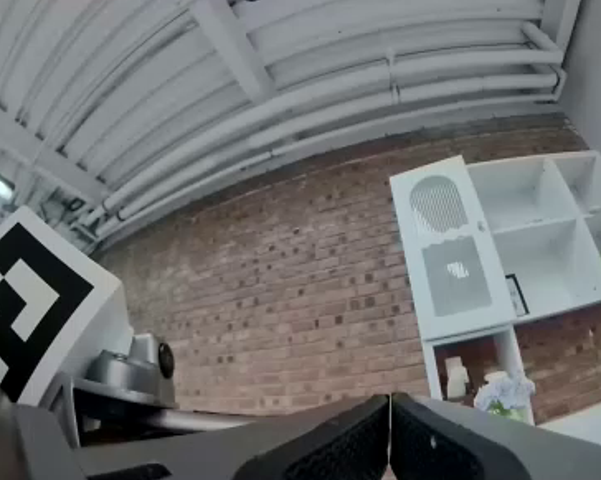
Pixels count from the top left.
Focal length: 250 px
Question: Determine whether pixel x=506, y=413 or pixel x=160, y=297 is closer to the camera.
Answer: Pixel x=506, y=413 sits closer.

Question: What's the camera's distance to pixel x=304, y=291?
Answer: 128.1 cm or so.

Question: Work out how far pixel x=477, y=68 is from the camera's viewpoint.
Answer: Depth: 113.6 cm.

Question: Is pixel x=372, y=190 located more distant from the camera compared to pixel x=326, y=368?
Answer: Yep

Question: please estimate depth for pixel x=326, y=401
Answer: About 99.7 cm.

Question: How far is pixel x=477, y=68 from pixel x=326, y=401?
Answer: Estimated: 205.4 cm.

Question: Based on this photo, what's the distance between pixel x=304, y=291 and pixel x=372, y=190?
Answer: Somewhere around 66.5 cm.

